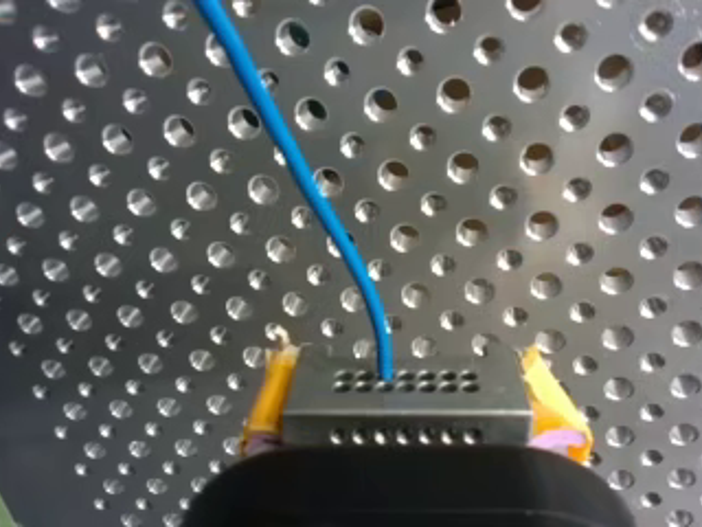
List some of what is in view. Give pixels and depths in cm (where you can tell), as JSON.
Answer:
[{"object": "dark connector block", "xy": [404, 416], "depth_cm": 10.7}, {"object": "blue cable", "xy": [301, 165]}]

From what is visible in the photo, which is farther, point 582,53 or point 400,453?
point 582,53

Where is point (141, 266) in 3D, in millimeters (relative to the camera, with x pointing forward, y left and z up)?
(223, 69, -1)

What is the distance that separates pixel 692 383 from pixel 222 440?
168 mm

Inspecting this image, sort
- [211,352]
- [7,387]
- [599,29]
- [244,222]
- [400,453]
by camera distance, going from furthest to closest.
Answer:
[7,387] > [211,352] > [244,222] > [599,29] > [400,453]

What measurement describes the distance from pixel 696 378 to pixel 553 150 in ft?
0.292

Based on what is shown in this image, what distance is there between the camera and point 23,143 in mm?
209

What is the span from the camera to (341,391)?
11.4cm

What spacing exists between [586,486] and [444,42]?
125mm

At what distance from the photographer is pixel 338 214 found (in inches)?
7.83

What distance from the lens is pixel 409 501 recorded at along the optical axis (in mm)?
74

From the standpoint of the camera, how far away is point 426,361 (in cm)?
12.2

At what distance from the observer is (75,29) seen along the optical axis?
18.8 centimetres

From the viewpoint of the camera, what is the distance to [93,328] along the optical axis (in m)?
0.240

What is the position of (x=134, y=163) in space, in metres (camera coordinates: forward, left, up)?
(0.205, 0.065, 0.030)

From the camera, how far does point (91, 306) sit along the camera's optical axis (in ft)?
0.771

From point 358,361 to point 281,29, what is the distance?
9.7 cm

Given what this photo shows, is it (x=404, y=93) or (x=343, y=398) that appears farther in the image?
(x=404, y=93)
